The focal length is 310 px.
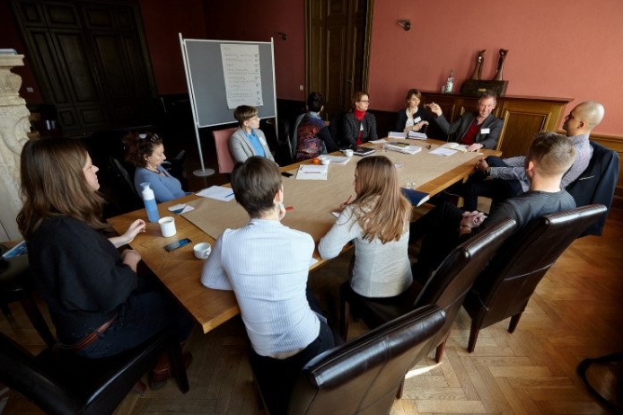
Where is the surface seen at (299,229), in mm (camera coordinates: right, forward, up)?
(-59, 1525, -109)

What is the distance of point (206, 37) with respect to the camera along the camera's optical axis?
7.71 metres

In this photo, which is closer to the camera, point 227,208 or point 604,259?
point 227,208

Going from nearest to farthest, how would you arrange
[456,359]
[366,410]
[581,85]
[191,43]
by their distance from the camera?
[366,410]
[456,359]
[581,85]
[191,43]

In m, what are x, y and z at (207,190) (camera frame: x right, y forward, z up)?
(-0.68, 2.04, 0.11)

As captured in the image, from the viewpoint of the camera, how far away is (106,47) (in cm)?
624

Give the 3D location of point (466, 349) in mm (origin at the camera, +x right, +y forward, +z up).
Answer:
(898, 1783, -826)

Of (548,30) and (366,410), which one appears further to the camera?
(548,30)

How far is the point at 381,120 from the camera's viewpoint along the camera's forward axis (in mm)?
5110

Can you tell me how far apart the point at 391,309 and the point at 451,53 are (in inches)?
156

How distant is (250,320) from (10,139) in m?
2.45

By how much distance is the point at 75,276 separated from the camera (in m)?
1.00

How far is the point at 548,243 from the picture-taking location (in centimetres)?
133

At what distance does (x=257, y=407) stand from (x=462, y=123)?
3325mm

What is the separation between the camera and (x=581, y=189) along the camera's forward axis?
7.18 feet

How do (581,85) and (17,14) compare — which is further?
(17,14)

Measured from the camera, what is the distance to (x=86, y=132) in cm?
634

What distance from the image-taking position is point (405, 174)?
7.59ft

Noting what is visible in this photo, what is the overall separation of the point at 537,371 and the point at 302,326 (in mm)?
1469

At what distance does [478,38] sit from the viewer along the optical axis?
3900 millimetres

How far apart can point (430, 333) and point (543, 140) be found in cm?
137

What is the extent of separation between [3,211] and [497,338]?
3.55m

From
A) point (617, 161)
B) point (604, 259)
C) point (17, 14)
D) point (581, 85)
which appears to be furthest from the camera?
point (17, 14)
